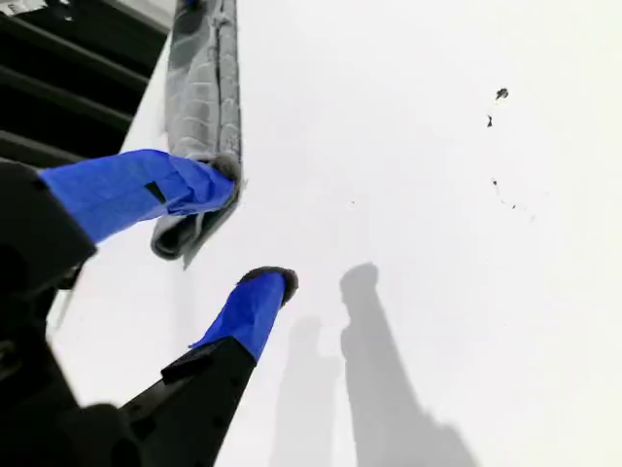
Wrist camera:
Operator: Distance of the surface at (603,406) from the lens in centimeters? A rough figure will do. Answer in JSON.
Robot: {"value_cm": 9}
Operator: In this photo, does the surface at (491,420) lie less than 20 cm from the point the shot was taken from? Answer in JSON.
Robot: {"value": true}
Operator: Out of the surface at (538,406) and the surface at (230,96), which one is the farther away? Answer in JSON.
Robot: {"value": "surface at (230,96)"}
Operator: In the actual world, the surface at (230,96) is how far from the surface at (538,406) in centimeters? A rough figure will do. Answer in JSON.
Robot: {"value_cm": 28}
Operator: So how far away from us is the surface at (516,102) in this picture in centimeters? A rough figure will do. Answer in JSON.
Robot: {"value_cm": 12}
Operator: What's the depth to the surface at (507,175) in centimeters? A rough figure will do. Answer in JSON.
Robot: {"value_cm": 12}
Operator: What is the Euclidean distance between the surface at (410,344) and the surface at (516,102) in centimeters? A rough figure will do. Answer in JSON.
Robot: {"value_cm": 8}
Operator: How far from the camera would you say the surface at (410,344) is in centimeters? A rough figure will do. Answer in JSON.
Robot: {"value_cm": 13}
